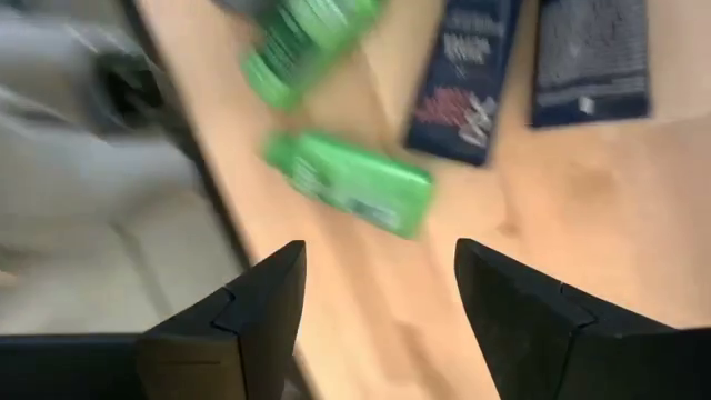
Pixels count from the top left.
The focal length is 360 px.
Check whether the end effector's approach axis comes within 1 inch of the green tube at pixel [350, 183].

Yes

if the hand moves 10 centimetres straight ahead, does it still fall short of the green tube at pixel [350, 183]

No

